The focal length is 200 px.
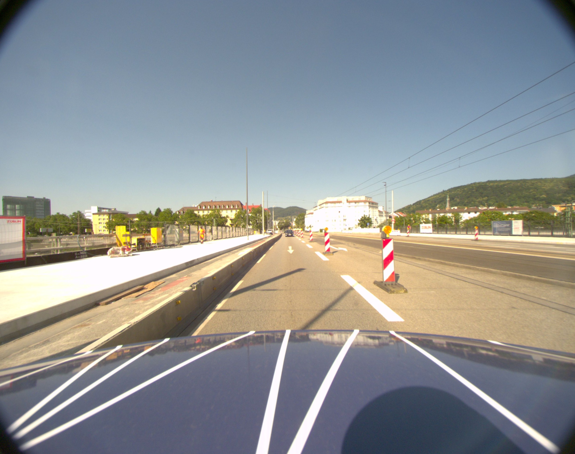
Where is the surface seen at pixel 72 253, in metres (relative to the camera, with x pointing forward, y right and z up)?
(9.93, -10.61, -1.20)

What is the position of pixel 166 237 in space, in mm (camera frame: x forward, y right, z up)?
(15725, -9544, -654)

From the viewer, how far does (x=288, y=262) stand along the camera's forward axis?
31.8ft

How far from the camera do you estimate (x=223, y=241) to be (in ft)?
78.7

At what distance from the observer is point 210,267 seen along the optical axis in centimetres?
888

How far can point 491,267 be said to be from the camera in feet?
21.5

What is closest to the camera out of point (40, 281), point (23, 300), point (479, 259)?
point (23, 300)

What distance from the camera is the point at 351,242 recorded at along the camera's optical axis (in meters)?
18.0

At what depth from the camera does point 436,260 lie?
8115mm

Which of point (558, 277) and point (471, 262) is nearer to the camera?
point (558, 277)

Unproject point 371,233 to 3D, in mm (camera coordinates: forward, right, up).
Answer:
(47062, 19361, -923)

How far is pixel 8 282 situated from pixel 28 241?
3406 mm

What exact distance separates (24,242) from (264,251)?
10.5m

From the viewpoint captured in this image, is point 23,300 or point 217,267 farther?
point 217,267

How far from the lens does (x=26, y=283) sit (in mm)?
5842

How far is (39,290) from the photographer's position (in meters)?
5.31

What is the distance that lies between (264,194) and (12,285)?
39591mm

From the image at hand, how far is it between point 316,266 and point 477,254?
778 centimetres

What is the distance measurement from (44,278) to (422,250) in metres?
15.9

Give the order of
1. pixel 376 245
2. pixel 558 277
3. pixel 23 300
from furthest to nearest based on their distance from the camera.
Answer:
pixel 376 245 → pixel 558 277 → pixel 23 300

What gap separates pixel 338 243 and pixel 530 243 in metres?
16.9

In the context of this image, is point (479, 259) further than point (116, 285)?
Yes

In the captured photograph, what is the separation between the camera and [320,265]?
856 cm
